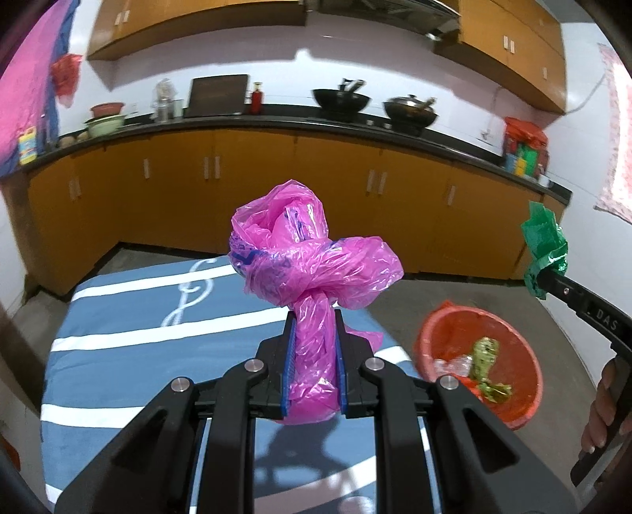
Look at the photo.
> Tell me the distance from the viewpoint to the spot at (336,336). (in cm) Roughly is fine. Don't use digits.
Ten centimetres
> How much further from the camera does the spot at (451,223) appear to be than the spot at (204,155)? (in cm) Roughly is fine. Don't use digits.
Seventeen centimetres
> If you measured from the camera, would the spot at (447,130) or the spot at (389,212) be closer?
The spot at (389,212)
> i need the depth for the spot at (204,82)
(in cm) Roughly is fine. Don't use digits.
One hundred nineteen centimetres
> What's the 3D distance the spot at (389,212) to the spot at (336,336)? (in cm) Roughly is fine. Don't use digits.
One hundred twelve centimetres
